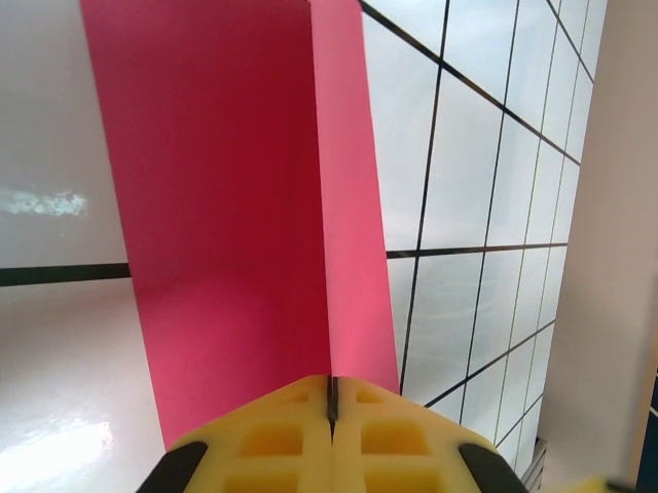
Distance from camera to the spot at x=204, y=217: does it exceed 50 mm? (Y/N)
Y.
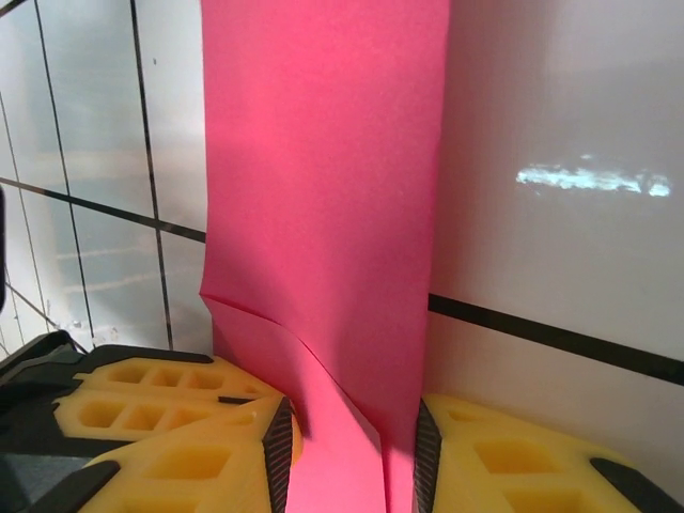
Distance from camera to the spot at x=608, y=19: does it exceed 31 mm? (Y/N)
Y.
